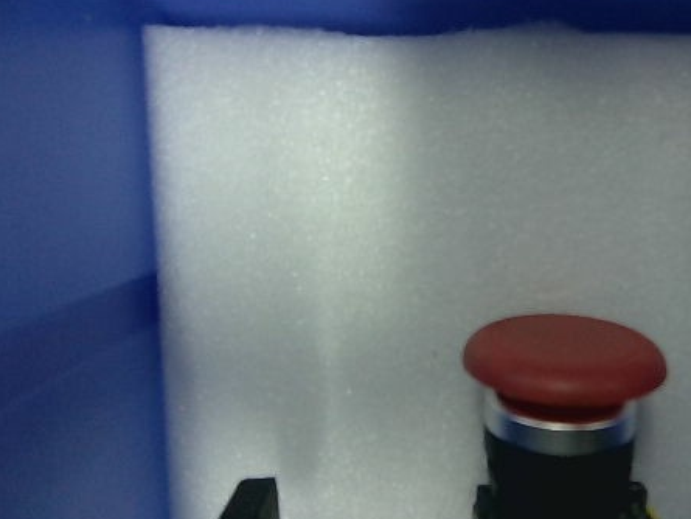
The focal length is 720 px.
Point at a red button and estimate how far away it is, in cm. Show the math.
Pixel: (558, 367)
Edge pixels: (464, 362), (665, 374)
Apparent size = √((665 - 464)² + (374 - 362)²) = 201 px
Physical size ≈ 3.8 cm
Depth = focal length · physical size / apparent size = 720 · 3.8 / 201 = 13.6 cm
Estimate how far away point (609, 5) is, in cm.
15.3
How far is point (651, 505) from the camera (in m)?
0.171
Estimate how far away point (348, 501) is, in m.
0.172
